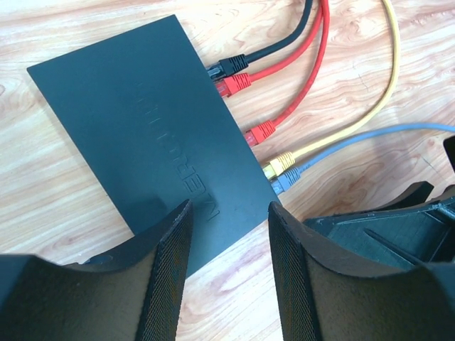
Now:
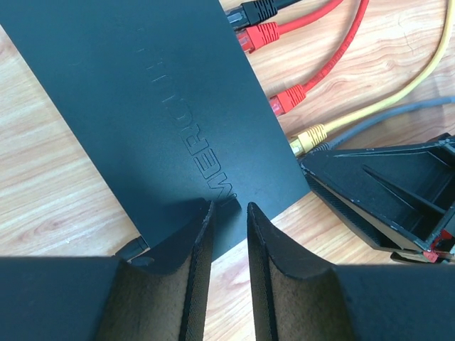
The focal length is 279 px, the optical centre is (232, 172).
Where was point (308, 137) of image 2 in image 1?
[279, 163]
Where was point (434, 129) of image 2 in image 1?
[393, 152]
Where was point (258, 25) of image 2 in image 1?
[233, 76]
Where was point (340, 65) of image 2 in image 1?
[305, 102]
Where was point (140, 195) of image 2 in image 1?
[140, 212]
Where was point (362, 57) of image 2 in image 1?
[324, 95]
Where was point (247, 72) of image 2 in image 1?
[225, 112]
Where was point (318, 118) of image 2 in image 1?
[289, 146]
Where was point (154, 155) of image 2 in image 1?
[151, 180]
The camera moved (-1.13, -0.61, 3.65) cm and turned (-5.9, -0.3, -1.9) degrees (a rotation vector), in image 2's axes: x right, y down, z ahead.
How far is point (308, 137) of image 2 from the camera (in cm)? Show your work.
In image 1: (279, 163)
Lens distortion: small
With the camera's turn undone = (279, 163) rotated by (5.9, 0.3, 1.9) degrees = (282, 136)
Parallax in x = 282 - 308 = -26 px
Pixels from centre = 282 - 232 = 50 px
Depth = (focal length * move right - pixels from centre * move ahead) / parallax = (279 * (-1.13) - 50 * 3.65) / (-26) = (-315.27 - 182.5) / (-26) = -497.77 / (-26) = 19.1 cm
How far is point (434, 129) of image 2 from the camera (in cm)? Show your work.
In image 1: (393, 152)
Lens distortion: small
With the camera's turn undone = (393, 152) rotated by (5.9, 0.3, 1.9) degrees = (398, 128)
Parallax in x = 398 - 434 = -36 px
Pixels from centre = 398 - 232 = 166 px
Depth = (focal length * move right - pixels from centre * move ahead) / parallax = (279 * (-1.13) - 166 * 3.65) / (-36) = (-315.27 - 605.9) / (-36) = -921.17 / (-36) = 25.6 cm
